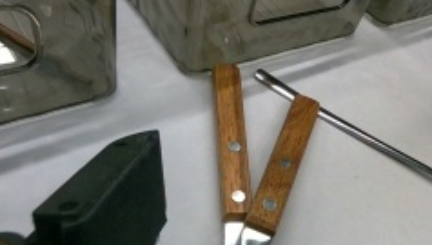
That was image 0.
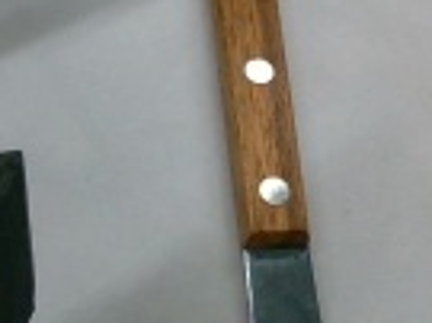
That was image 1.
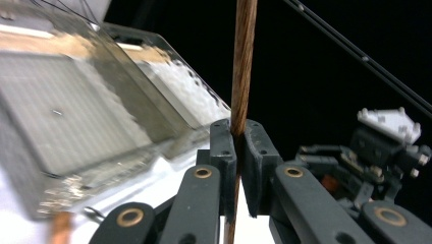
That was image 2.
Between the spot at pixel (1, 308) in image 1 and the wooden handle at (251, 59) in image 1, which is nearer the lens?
The spot at pixel (1, 308) in image 1
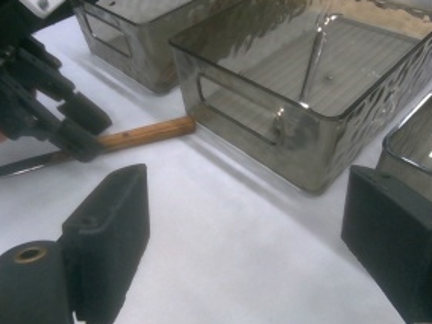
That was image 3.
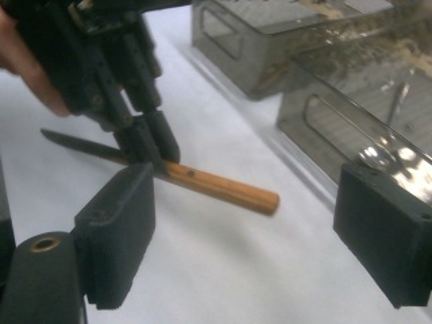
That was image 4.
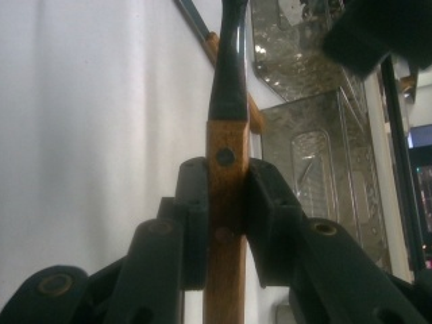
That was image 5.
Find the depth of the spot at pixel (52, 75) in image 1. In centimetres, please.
15.0 cm
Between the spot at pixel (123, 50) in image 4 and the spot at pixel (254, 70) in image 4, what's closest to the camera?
The spot at pixel (123, 50) in image 4
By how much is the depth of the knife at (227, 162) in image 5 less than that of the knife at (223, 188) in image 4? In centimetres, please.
10.6 cm
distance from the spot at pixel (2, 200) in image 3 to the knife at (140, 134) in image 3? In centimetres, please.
12.3 cm
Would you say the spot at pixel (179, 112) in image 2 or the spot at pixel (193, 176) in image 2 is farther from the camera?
The spot at pixel (179, 112) in image 2
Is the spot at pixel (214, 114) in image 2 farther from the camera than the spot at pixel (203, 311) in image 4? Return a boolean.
True
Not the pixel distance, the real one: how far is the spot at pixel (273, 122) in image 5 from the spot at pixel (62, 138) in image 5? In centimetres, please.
20.2 cm
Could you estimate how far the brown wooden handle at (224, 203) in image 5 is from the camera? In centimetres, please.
9.0 cm
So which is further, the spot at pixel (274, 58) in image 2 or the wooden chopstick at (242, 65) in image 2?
The spot at pixel (274, 58) in image 2
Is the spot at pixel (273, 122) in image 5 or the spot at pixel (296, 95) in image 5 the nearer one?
The spot at pixel (273, 122) in image 5
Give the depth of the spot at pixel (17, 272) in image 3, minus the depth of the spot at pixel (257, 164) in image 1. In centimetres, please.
-7.7 cm
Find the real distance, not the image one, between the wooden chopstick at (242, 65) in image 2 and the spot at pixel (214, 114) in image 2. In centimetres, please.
37.7 cm
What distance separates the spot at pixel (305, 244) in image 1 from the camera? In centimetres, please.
13.5 cm
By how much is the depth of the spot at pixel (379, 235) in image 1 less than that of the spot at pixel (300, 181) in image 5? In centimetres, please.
11.2 cm
